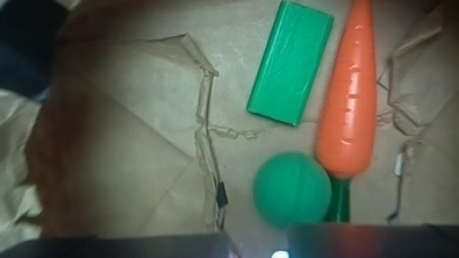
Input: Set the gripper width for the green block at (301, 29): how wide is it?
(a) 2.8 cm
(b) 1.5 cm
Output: a
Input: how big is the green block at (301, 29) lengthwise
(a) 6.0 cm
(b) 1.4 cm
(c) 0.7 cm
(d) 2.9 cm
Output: a
